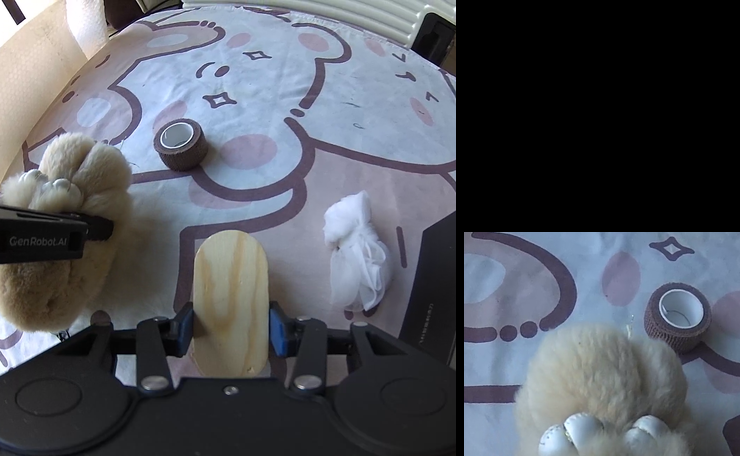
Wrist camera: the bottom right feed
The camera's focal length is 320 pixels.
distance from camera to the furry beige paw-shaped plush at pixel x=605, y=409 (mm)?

113

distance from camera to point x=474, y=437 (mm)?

180

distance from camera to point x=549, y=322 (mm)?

215

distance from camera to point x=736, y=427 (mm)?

193

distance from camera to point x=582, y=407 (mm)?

114

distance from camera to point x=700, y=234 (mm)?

263

